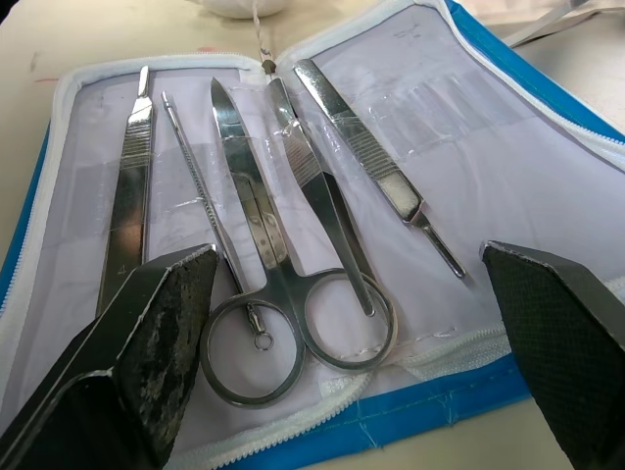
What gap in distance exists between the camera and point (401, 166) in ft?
0.398

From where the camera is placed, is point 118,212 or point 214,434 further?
point 118,212

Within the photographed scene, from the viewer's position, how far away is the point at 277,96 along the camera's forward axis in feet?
0.501

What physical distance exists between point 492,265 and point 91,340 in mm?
84

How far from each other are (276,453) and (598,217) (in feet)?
0.321

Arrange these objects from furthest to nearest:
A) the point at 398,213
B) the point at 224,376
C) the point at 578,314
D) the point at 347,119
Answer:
the point at 347,119 → the point at 398,213 → the point at 224,376 → the point at 578,314

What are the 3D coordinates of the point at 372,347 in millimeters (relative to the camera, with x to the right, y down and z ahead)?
(14, 26, 90)

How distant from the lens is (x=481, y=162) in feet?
0.384

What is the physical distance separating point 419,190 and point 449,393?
0.186 ft

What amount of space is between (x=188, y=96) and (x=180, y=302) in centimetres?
11.0

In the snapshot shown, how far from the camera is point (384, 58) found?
0.506ft

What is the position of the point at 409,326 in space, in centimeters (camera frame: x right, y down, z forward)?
(2.3, 2.2, 9.3)

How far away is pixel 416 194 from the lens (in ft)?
0.363

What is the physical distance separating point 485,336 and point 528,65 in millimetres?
111

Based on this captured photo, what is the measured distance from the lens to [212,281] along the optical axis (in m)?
0.099

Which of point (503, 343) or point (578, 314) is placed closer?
point (578, 314)

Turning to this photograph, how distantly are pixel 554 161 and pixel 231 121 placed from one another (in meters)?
0.109

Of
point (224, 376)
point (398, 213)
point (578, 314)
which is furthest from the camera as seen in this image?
point (398, 213)

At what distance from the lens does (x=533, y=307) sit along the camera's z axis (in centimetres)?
7.6

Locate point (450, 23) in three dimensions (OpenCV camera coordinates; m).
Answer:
(0.058, -0.089, 0.162)

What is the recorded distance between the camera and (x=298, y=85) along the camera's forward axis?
6.16 inches

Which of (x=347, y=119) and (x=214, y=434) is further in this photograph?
(x=347, y=119)

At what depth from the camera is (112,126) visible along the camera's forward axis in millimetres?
146
